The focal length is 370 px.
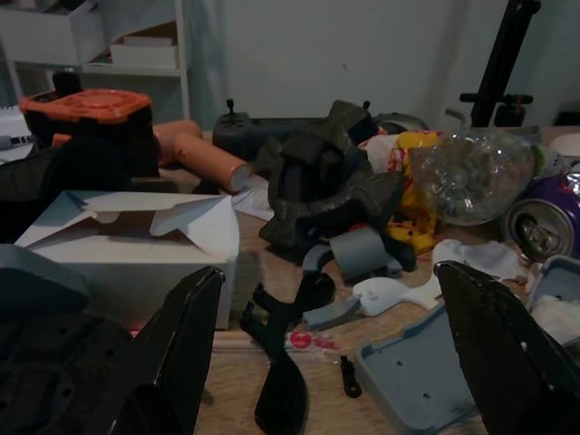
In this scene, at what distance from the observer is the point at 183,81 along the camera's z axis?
1168mm

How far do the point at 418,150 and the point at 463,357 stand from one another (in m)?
0.200

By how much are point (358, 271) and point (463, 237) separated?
0.386 ft

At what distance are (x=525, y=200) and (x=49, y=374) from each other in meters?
0.304

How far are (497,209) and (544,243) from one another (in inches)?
1.90

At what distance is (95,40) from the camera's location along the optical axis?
44.51 inches

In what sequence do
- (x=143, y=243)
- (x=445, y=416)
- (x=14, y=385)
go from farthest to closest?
(x=143, y=243) → (x=445, y=416) → (x=14, y=385)

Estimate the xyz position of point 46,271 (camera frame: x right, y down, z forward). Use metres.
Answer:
(-0.105, 0.023, 0.156)

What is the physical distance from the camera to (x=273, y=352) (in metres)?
0.192

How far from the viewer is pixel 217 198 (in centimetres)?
23.9

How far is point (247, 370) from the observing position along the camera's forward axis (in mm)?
190

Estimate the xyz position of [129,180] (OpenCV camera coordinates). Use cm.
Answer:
(-10.7, -2.4, 24.0)

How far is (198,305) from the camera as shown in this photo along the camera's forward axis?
3.36 inches

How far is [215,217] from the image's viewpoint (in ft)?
0.742

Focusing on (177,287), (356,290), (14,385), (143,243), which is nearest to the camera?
(177,287)

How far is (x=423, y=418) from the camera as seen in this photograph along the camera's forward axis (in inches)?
6.49

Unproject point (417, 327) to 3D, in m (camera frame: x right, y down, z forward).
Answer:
(0.069, 0.061, 0.206)

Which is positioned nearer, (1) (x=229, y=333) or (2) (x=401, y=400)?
(2) (x=401, y=400)

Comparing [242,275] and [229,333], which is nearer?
[229,333]

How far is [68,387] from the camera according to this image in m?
0.137

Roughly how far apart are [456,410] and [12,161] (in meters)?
0.261

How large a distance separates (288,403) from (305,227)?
0.403ft

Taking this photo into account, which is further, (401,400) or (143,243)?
(143,243)
